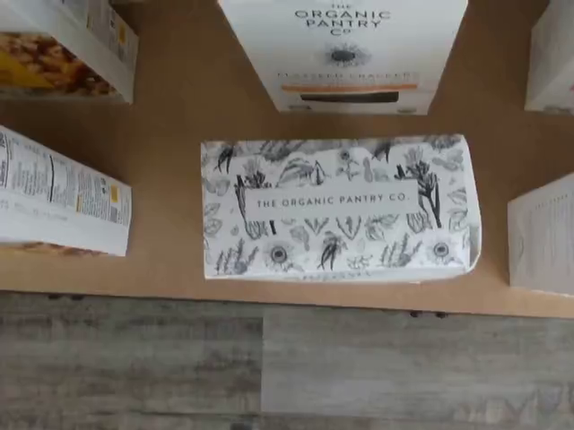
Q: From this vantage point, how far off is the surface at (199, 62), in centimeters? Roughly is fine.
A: 45cm.
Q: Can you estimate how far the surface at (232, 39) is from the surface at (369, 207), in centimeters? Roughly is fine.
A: 28cm.
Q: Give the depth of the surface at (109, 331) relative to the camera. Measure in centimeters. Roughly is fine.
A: 51cm.
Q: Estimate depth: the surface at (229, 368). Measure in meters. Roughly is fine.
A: 0.49m.
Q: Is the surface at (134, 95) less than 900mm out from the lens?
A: Yes.
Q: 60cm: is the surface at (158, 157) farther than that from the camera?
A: No.
